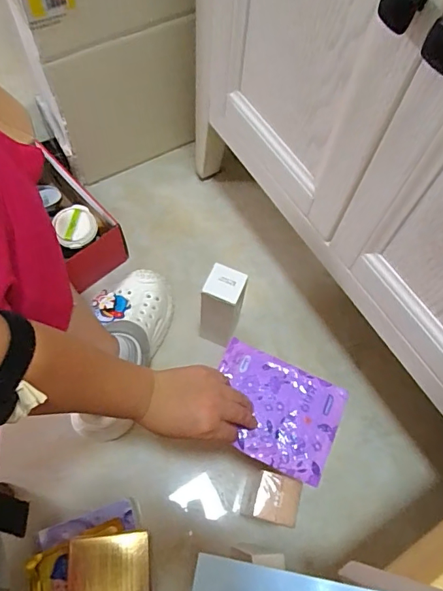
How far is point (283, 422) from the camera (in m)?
0.54
